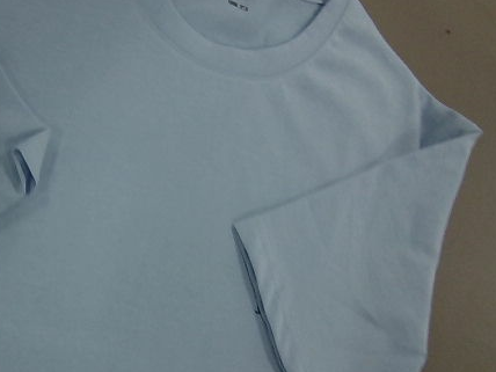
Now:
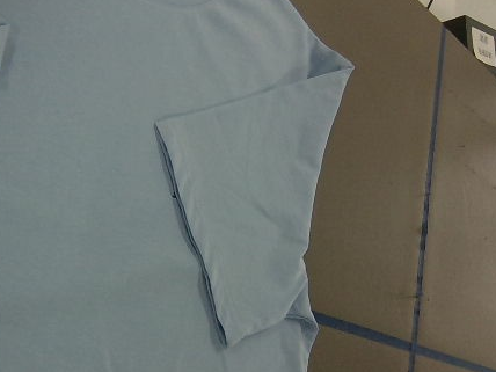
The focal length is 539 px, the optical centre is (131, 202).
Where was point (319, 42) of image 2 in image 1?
[432, 99]
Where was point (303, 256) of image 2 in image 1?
[419, 370]
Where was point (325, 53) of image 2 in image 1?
[441, 114]
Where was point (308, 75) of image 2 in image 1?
[421, 143]
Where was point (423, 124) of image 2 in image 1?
out of view
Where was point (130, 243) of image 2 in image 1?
out of view
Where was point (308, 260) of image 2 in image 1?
[427, 371]
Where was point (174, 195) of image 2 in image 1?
[258, 311]
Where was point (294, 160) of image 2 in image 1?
[407, 250]
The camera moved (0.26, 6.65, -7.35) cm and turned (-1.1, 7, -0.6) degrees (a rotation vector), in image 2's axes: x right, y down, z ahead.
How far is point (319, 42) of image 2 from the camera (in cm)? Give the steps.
In image 1: (432, 99)
Lens distortion: small
With the camera's turn undone = (432, 99) rotated by (1.1, -7, 0.6) degrees = (353, 97)
Disparity in y = 97 - 42 = 55 px
Pixels from centre = 97 - 202 = -105 px
Depth = (focal length * move down - pixels from centre * move ahead) / disparity = (539 * 6.65 - (-105) * (-7.35)) / 55 = (3584.35 - 771.75) / 55 = 2812.6 / 55 = 51.1 cm
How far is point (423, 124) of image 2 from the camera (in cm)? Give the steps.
In image 1: out of view, so can't triangulate
Depth ~ 62.6 cm
